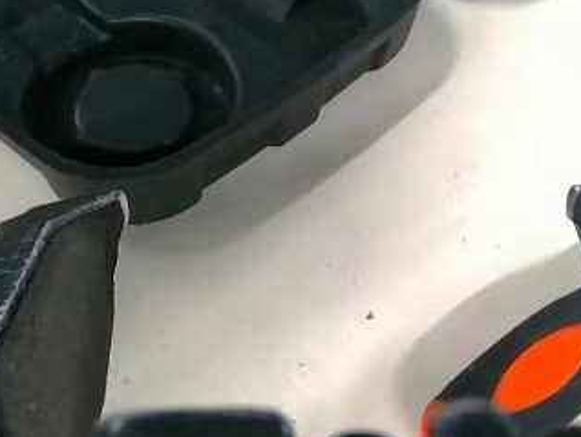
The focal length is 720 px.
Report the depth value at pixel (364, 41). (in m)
0.204 m
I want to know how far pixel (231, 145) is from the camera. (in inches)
7.4 in
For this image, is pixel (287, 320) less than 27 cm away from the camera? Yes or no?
Yes
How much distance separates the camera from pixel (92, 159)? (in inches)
7.7 in
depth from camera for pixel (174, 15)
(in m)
0.211 m
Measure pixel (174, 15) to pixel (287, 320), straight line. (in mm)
96 mm
